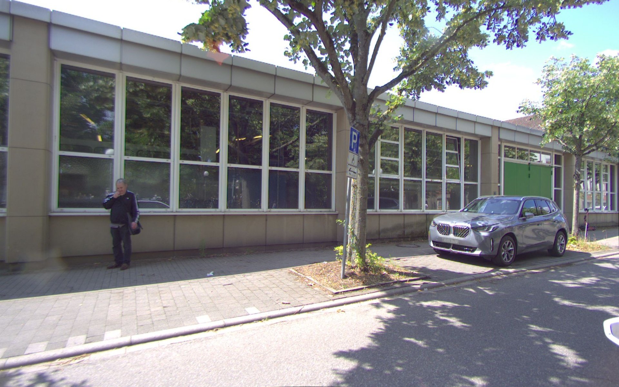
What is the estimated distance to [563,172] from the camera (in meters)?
17.7

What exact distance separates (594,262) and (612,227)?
14387mm

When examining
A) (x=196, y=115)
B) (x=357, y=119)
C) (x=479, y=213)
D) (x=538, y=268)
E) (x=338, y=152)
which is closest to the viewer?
(x=357, y=119)

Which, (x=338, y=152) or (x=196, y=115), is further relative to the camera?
(x=338, y=152)

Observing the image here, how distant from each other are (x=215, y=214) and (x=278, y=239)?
1.86 m

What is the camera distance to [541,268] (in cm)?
728

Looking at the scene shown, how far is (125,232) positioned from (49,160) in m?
2.19

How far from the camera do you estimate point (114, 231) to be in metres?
6.35

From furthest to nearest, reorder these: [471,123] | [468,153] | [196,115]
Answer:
[468,153] → [471,123] → [196,115]

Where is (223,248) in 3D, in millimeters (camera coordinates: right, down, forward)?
(-2298, 1303, 8251)

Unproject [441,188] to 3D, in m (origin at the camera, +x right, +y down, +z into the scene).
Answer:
(5.22, -0.29, 12.73)

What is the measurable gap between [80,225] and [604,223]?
2790cm

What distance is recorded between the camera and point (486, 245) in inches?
287

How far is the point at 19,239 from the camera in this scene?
19.5 ft

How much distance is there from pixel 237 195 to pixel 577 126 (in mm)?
12120

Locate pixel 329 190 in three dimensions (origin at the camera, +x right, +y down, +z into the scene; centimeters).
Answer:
(55, -17, 1006)

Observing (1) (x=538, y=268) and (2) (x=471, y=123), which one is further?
(2) (x=471, y=123)

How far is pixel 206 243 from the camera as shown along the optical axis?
798 centimetres

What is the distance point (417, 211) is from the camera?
463 inches

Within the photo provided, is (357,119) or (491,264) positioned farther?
(491,264)

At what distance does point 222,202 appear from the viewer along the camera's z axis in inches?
328

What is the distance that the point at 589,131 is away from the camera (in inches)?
461

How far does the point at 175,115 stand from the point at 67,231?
10.9 feet
